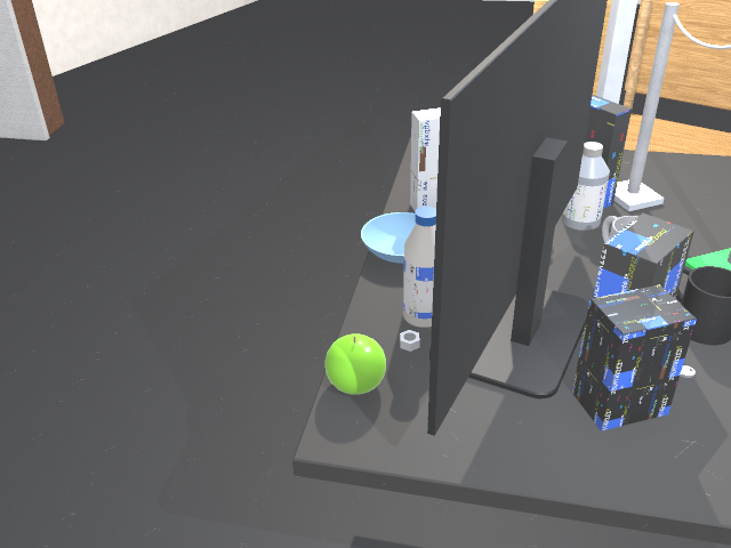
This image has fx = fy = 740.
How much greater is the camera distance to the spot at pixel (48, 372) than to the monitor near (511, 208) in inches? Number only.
52.2
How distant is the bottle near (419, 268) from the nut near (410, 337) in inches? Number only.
3.9
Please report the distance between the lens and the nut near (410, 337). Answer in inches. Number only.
39.9
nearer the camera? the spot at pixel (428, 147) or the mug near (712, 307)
mug near (712, 307)
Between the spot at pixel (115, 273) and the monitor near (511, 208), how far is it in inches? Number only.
79.5
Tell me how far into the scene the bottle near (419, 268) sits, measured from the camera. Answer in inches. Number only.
38.8
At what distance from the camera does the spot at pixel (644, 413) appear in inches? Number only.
34.7
